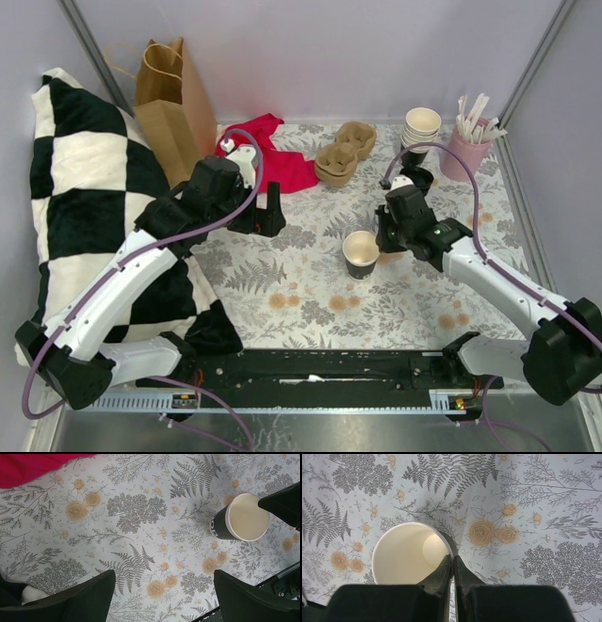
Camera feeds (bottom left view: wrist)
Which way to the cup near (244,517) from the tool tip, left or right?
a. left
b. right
b
